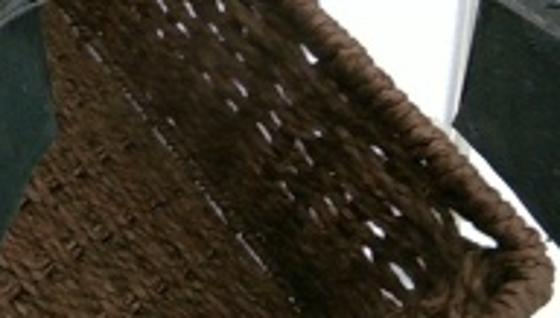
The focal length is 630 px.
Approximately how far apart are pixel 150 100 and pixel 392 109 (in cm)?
12.9

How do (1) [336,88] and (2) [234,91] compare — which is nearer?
(1) [336,88]

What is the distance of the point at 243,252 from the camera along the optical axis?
23.3 centimetres

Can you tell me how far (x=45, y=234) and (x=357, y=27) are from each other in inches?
6.54

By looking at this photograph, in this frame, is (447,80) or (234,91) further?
(447,80)

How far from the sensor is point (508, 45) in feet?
0.34

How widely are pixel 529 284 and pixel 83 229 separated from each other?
15.2cm

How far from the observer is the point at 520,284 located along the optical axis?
0.395 ft

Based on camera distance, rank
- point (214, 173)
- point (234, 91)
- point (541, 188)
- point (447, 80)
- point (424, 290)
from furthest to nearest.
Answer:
point (447, 80)
point (214, 173)
point (234, 91)
point (424, 290)
point (541, 188)

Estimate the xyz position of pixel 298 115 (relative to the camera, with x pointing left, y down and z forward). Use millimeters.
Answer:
(-5, -11, 163)

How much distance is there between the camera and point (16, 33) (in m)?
0.09

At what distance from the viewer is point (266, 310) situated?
226 mm

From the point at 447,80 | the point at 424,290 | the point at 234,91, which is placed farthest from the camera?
the point at 447,80

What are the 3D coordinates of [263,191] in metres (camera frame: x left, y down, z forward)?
(0.005, 0.010, 0.202)

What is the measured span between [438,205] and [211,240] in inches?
4.39

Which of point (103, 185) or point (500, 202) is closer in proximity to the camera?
point (500, 202)

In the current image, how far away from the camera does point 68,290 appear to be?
212mm

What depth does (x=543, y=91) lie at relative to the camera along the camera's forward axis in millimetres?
96

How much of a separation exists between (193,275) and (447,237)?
4.36 inches

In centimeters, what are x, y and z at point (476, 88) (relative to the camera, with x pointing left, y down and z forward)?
(-3.4, -1.2, 11.2)

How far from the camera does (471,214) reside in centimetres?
13.2

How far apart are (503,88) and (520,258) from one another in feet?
0.12

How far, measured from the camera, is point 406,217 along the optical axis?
5.83 inches
